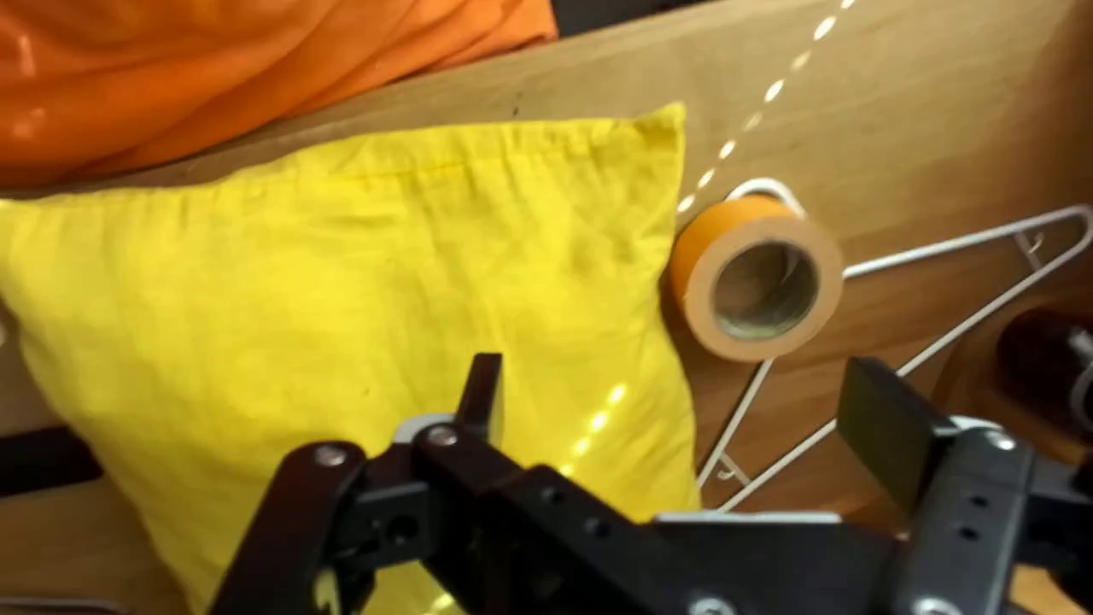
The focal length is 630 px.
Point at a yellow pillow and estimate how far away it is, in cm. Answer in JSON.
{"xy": [383, 282], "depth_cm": 41.1}
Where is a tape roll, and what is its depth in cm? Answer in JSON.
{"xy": [699, 243], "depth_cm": 44.9}
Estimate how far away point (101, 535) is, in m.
0.538
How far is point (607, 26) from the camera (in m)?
0.454
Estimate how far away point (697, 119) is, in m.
0.454
